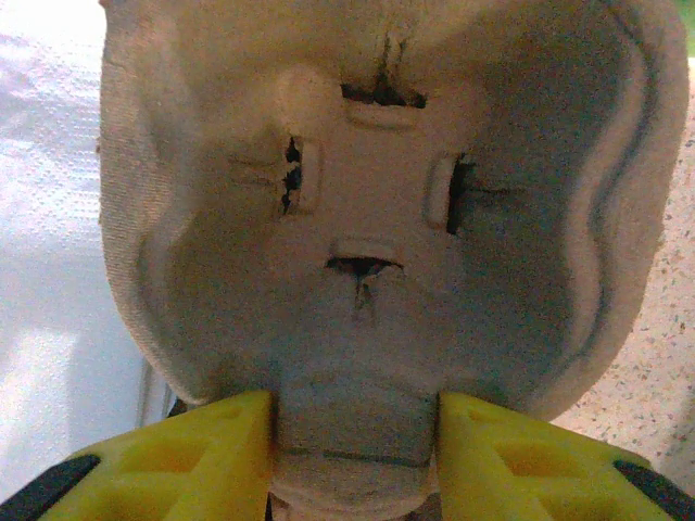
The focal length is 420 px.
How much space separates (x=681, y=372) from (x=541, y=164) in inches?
5.67

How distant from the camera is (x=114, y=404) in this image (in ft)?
0.440

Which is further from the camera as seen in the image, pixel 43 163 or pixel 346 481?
pixel 43 163

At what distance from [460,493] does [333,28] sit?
0.313 feet

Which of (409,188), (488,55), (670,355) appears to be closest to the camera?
(488,55)

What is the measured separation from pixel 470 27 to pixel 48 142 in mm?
121

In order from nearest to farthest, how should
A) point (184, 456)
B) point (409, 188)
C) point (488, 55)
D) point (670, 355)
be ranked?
point (184, 456) < point (488, 55) < point (409, 188) < point (670, 355)

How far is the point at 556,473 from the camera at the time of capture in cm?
6.7

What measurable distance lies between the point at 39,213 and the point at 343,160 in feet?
0.308

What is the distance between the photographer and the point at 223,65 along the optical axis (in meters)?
0.087

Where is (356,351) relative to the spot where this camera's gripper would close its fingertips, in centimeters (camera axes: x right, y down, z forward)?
(0.1, -1.4, 0.1)

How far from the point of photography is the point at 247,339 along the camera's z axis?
0.097m

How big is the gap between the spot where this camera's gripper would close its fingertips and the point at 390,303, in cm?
2.9

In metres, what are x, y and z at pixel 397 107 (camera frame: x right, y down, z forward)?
(0.014, -0.042, 0.116)

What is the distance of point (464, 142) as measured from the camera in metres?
0.113

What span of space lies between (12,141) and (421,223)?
0.403 ft

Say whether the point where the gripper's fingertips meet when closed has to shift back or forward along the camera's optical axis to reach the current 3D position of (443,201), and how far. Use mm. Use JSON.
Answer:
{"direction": "forward", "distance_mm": 23}

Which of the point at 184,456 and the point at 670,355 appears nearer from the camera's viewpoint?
the point at 184,456

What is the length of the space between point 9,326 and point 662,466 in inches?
10.14

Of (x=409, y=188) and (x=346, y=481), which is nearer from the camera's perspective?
(x=346, y=481)

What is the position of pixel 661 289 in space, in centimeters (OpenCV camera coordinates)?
(12.7, 1.2, 16.8)

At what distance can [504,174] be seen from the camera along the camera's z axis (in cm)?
10.2

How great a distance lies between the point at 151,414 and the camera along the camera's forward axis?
13.6cm

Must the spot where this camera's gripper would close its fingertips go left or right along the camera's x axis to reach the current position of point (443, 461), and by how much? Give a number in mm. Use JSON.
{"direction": "right", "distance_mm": 18}

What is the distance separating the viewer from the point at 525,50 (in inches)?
3.55

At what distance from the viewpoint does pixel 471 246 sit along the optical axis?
11.0cm

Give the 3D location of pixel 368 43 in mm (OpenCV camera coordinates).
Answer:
(5, -50, 98)
